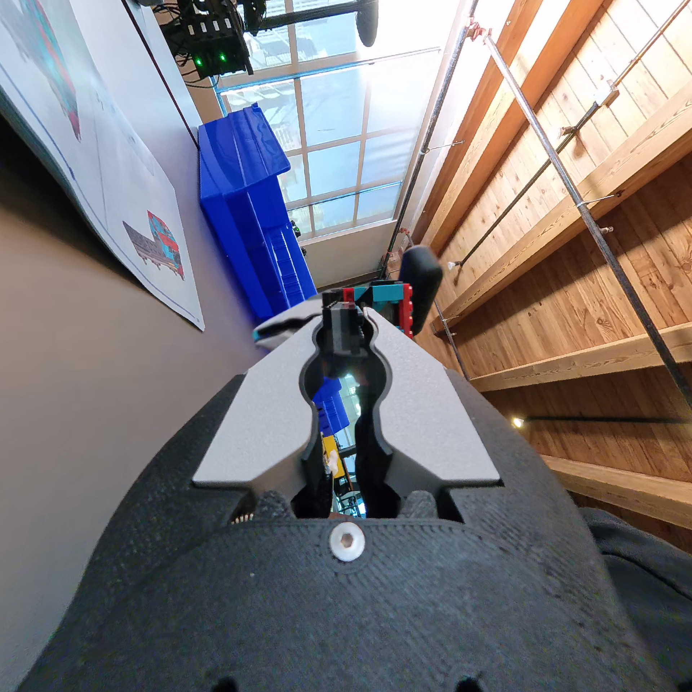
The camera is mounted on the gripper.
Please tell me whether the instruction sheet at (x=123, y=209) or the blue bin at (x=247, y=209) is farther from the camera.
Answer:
The farther one is the blue bin.
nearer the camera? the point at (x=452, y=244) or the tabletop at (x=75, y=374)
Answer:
It's the tabletop at (x=75, y=374).
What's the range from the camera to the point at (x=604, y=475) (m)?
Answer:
It's 2.928m away.
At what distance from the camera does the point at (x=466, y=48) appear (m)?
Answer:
Its depth is about 2.517m.
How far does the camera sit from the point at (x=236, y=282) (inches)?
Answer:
Depth: 15.0in.
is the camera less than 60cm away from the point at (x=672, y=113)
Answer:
no
